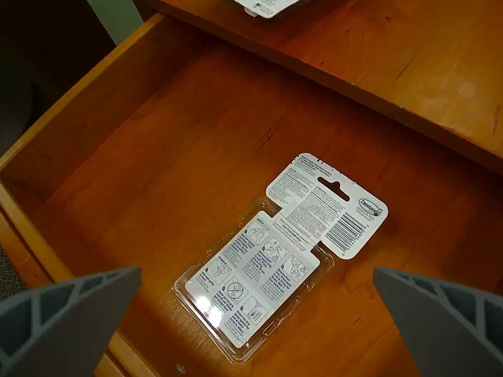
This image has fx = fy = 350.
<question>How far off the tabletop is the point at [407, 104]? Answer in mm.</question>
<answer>It's 0 mm up.</answer>
